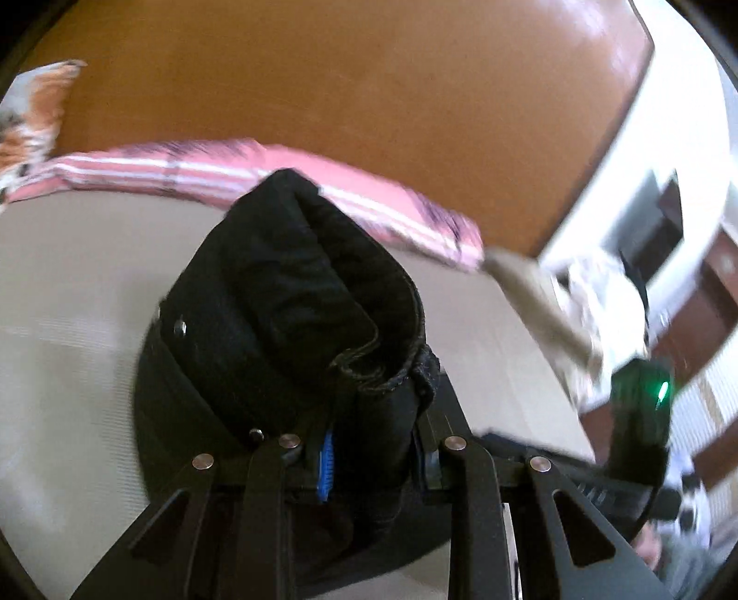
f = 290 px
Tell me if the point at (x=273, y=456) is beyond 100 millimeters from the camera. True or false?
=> false
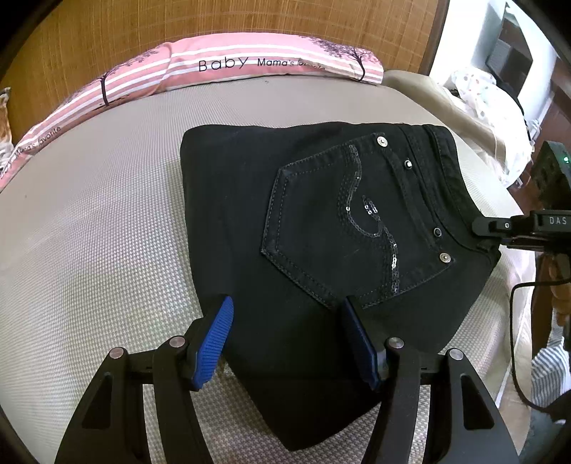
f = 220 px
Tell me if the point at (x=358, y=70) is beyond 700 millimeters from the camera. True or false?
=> false
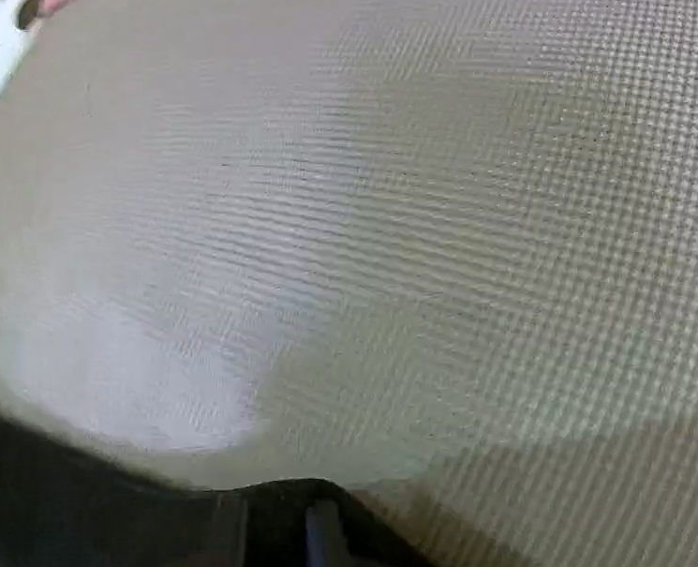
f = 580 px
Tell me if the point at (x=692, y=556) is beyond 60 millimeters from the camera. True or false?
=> true
